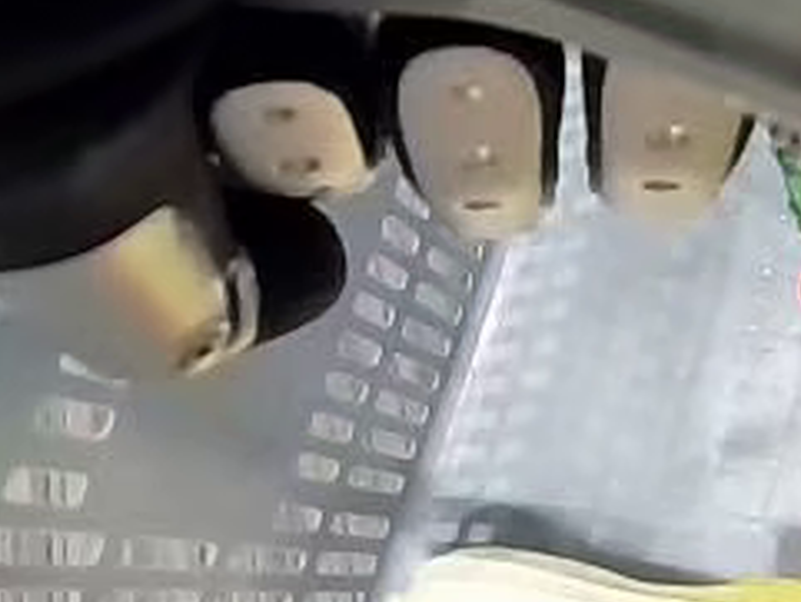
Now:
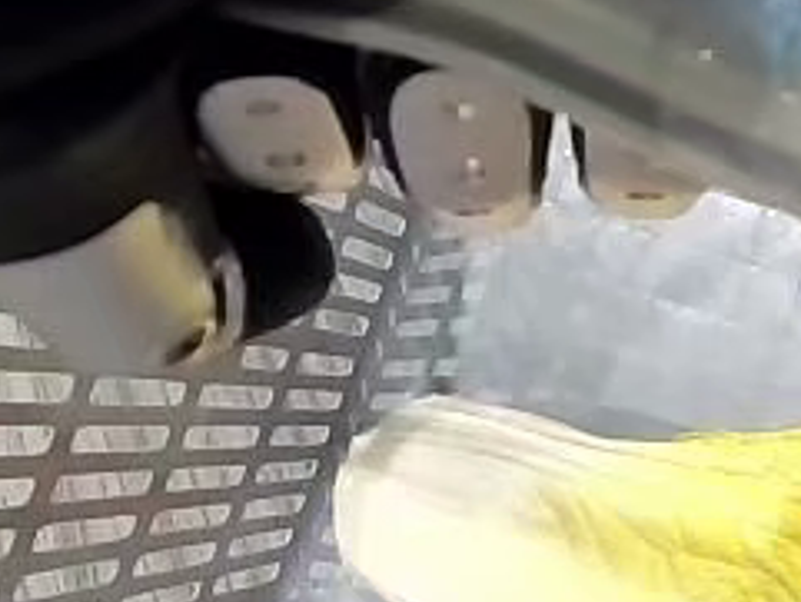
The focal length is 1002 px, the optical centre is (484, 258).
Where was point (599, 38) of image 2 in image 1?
moved
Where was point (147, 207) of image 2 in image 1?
on the gripper
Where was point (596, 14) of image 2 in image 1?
moved
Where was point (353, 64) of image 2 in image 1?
on the gripper
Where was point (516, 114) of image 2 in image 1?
on the gripper
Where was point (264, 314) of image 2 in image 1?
on the gripper
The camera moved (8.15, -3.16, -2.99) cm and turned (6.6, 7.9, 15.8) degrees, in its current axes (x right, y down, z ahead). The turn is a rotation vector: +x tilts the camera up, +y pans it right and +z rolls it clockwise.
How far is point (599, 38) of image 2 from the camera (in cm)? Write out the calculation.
Same point in image 1: it moved, so can't triangulate
Depth by eye ≈ 6.8 cm
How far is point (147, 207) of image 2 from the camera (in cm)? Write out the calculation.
Same point in image 1: it moves with the camera, so can't triangulate
Depth by eye ≈ 8.3 cm
